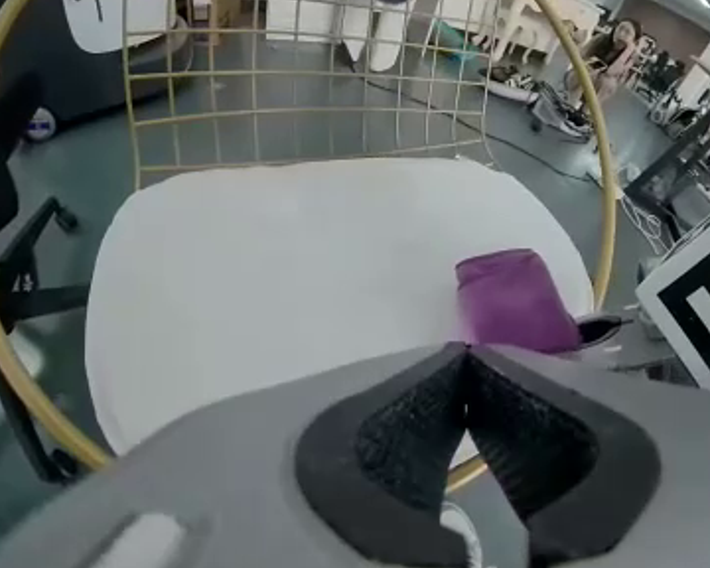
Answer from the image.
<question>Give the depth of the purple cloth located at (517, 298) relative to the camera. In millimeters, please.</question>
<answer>185</answer>
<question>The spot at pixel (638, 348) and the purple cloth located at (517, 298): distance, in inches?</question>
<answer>3.3</answer>
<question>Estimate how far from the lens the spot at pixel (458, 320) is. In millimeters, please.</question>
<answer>227</answer>
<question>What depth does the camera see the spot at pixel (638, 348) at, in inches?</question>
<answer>4.4</answer>
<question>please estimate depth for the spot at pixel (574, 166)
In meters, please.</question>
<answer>1.106</answer>
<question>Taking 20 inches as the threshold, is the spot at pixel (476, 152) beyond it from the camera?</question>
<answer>yes</answer>
